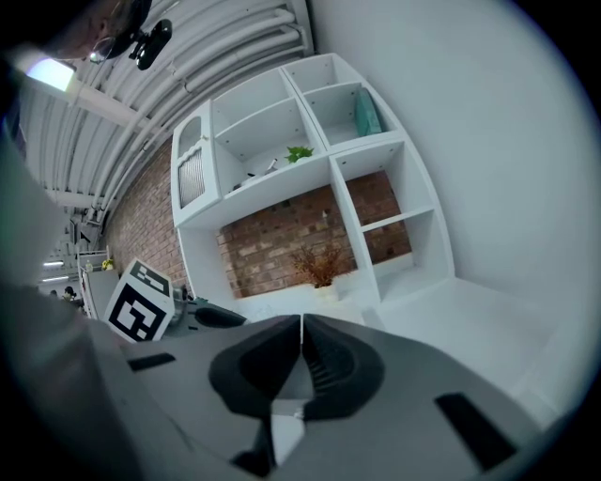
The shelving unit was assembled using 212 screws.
Between the small green plant at 298,153 and the surface at 227,259, which is further from where the shot was taken?
=> surface at 227,259
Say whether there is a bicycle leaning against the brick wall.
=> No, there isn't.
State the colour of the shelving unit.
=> The shelving unit is white.
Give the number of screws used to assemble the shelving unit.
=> 212 screws
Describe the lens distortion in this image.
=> Strong fisheye distortion with dark corners.
